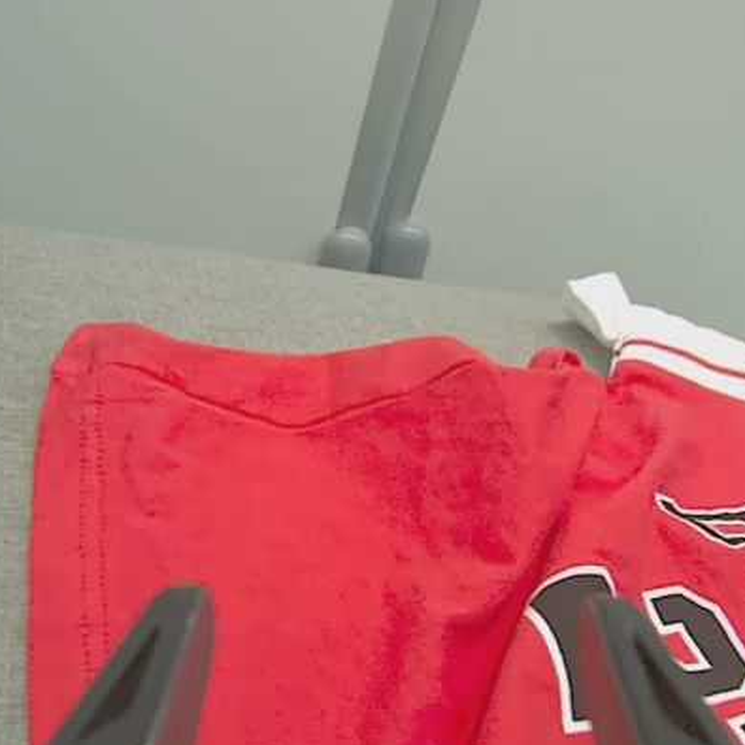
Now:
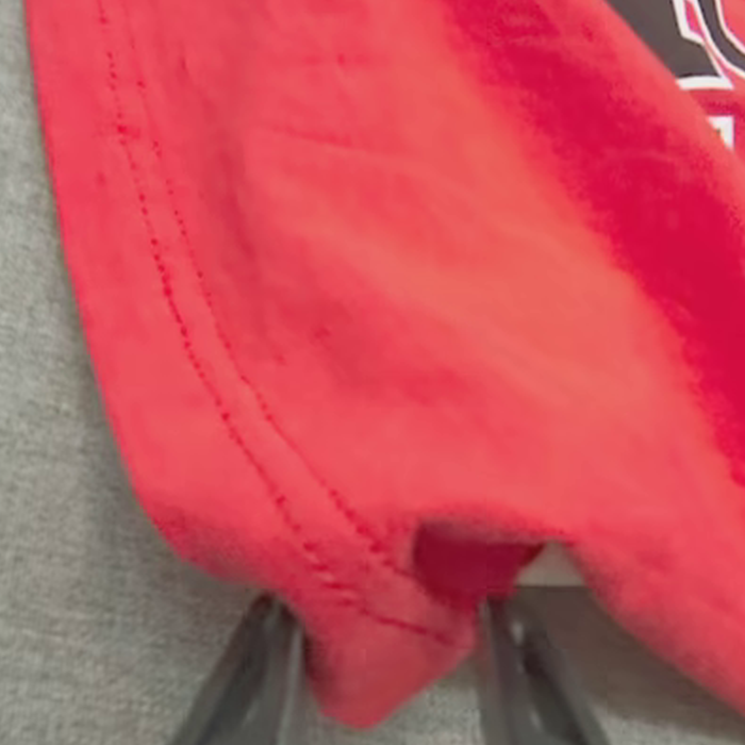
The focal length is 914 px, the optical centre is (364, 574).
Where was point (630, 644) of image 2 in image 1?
out of view
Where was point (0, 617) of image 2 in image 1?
out of view
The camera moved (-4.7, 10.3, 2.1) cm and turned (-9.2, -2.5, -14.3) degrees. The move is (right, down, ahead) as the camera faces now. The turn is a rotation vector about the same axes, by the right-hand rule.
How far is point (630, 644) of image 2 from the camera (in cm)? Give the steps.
Same point in image 1: out of view, so can't triangulate
Estimated depth: about 14.0 cm
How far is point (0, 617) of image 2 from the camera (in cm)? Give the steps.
Same point in image 1: out of view, so can't triangulate
Estimated depth: about 10.5 cm
